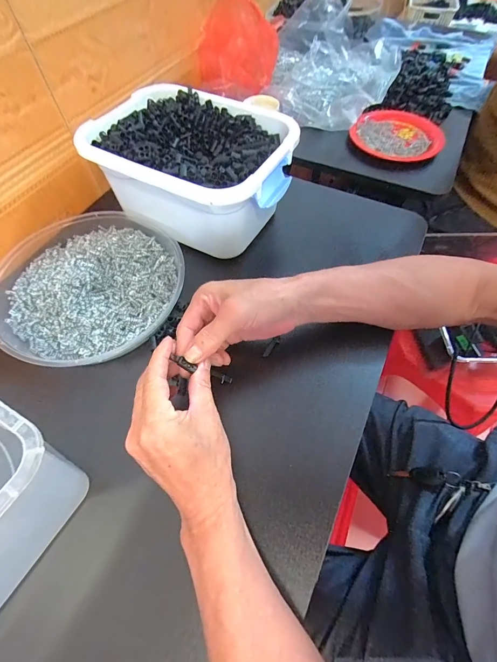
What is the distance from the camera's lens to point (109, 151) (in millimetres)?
363

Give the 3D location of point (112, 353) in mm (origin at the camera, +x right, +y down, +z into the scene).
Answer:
(-152, 25, 344)

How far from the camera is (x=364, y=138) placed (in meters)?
0.586

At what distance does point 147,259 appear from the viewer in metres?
0.409

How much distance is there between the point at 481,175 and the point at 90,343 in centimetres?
81.0

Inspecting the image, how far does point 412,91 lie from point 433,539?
0.821 metres

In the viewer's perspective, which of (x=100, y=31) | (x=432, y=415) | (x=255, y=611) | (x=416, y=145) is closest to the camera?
(x=255, y=611)

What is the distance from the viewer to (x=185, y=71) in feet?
2.100

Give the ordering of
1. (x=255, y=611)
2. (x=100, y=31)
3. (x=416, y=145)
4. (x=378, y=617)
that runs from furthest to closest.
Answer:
(x=416, y=145), (x=100, y=31), (x=378, y=617), (x=255, y=611)

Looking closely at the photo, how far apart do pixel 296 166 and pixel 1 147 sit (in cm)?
44.6

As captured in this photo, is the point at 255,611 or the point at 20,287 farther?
the point at 20,287

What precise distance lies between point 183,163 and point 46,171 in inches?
8.70

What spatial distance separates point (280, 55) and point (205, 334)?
2.379 feet

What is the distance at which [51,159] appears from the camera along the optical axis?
423 millimetres

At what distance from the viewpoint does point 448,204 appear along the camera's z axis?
2.284 feet

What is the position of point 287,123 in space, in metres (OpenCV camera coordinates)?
(0.050, -0.267, 0.393)

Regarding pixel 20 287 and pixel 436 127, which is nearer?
pixel 20 287

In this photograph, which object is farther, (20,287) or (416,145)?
(416,145)

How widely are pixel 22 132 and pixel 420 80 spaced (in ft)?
2.611

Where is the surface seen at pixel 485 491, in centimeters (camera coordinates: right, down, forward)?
(31.1, 21.0, 40.0)

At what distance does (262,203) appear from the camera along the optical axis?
368 millimetres

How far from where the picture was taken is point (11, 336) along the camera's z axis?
356 millimetres

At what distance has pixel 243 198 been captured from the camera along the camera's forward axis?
0.342m
